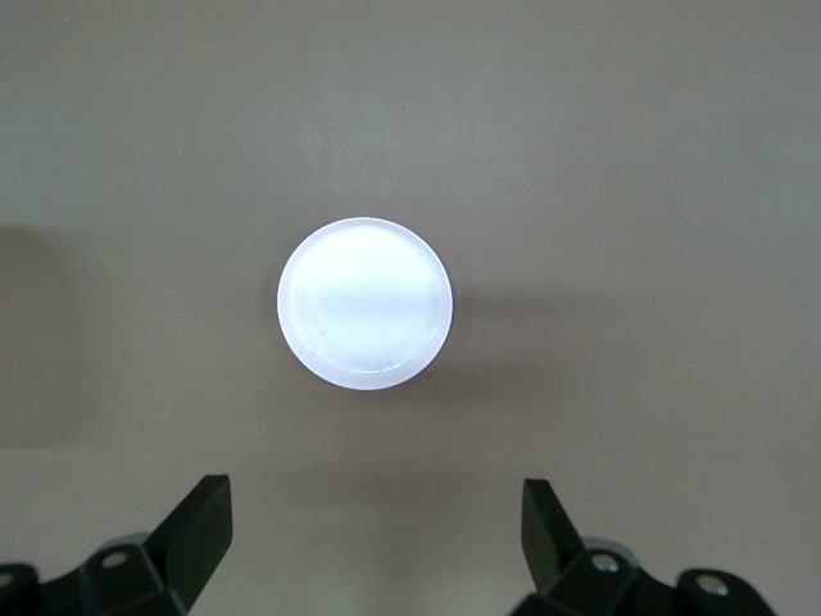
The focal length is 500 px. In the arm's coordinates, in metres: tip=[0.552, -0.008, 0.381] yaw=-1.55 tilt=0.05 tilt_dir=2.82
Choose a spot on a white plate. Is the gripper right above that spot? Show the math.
White plate: pixel (363, 298)
Going straight down, the gripper lands at: (406, 308)
Gap right in the image ≈ -0.046 m
Gap up in the image ≈ 0.011 m
Image right, in the arm's axes = (cos(yaw), sin(yaw)) = (cos(-1.55), sin(-1.55)) = (0.021, -1.000)
Image up, in the arm's axes = (-sin(yaw), cos(yaw)) = (1.000, 0.021)
Move = gap right × image right + gap up × image up = -0.046 × (0.021, -1.000) + 0.011 × (1.000, 0.021) = (0.010, 0.046) m
Target = tip + move = (0.552, -0.008) + (0.010, 0.046) = (0.562, 0.038) m
Length of the move = √(0.010² + 0.046²) = 0.047 m
Lined up (within 0.02 m)? 0.047 ≥ 0.02, so no
